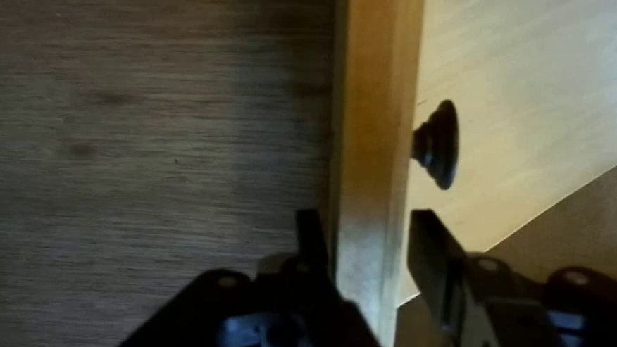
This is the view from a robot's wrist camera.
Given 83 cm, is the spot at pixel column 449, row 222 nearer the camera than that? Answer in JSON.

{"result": true}

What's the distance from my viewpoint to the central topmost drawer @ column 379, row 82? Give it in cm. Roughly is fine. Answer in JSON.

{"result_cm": 13}

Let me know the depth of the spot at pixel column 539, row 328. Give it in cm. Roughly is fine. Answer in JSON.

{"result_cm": 10}

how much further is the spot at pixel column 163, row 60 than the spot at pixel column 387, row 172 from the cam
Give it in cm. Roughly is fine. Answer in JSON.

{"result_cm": 7}

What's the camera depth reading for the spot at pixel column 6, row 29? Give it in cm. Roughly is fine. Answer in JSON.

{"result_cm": 20}

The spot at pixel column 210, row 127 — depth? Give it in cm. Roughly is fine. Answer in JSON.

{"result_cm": 21}

